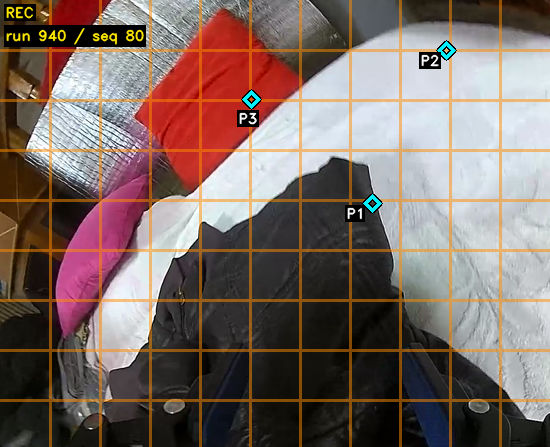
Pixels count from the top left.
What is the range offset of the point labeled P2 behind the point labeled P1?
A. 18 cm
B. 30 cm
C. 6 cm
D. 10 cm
D

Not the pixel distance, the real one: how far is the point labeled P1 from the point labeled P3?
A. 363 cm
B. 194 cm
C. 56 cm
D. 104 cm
C

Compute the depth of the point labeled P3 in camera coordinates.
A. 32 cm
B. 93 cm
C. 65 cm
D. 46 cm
C

